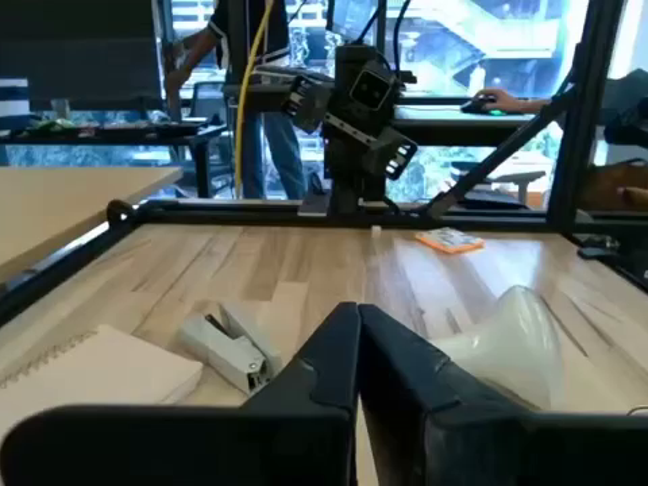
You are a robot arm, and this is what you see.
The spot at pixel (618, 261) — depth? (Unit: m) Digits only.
0.637

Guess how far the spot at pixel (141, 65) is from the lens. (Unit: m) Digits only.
2.622

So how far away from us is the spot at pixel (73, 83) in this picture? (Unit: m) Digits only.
2.607

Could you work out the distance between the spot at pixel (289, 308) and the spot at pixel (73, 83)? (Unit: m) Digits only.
2.803

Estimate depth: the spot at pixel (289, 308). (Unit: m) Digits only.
0.484

